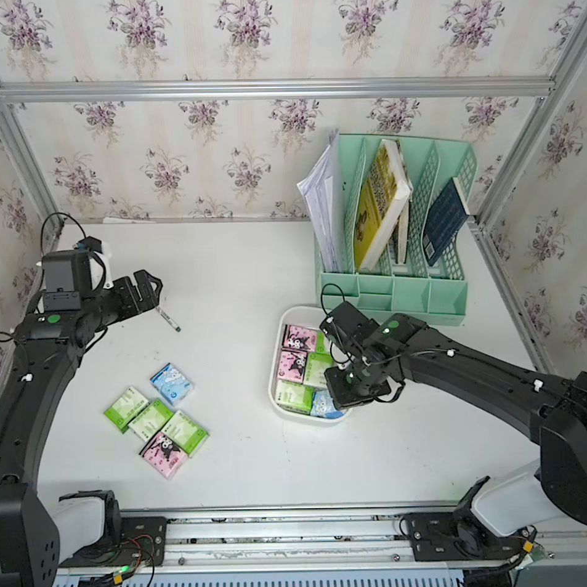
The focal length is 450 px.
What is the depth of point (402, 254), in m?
1.112
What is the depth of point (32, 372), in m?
0.503
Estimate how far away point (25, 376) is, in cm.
49.8
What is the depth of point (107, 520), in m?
0.660
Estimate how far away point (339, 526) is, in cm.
77.0
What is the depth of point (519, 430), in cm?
48.5
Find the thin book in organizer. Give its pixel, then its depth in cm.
(403, 233), 105.3 cm
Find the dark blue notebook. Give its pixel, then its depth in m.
(440, 228), 1.087 m
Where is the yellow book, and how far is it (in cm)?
(373, 231), 100.4 cm
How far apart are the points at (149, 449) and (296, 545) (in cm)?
30.2
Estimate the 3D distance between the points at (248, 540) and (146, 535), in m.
0.172
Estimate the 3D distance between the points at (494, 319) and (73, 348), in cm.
89.9
